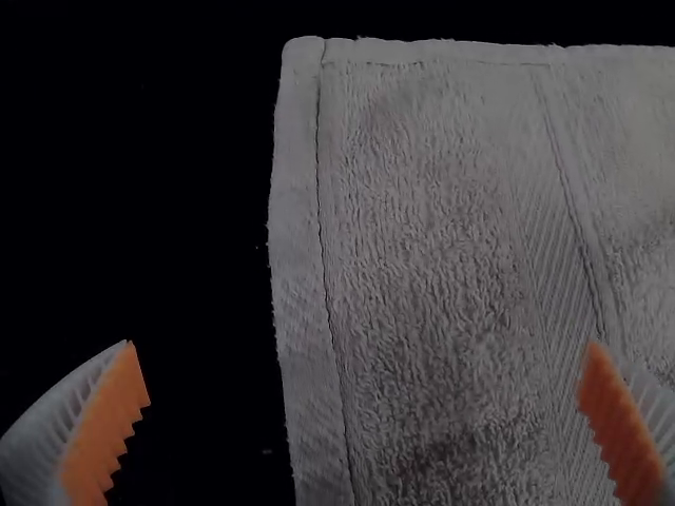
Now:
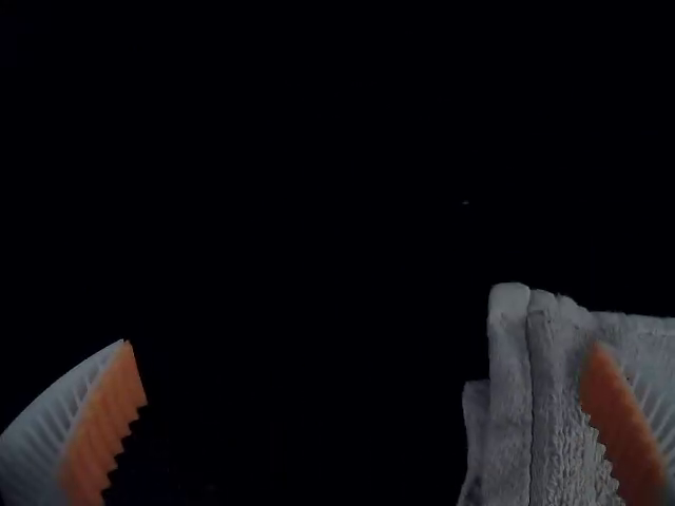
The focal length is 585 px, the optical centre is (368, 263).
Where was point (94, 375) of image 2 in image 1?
on the gripper
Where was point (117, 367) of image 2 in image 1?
on the gripper
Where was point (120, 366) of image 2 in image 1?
on the gripper
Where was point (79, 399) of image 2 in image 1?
on the gripper
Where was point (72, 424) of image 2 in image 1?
on the gripper
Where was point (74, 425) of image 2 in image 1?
on the gripper
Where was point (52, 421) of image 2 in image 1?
on the gripper
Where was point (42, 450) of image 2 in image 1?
on the gripper
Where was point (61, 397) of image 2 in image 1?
on the gripper
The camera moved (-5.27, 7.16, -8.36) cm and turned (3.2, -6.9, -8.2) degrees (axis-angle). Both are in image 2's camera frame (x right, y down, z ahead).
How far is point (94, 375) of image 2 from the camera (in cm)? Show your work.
Match in image 1: it moves with the camera, so can't triangulate
Estimated depth ≈ 10.3 cm
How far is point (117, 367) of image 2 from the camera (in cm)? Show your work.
Match in image 1: it moves with the camera, so can't triangulate
Estimated depth ≈ 10.9 cm
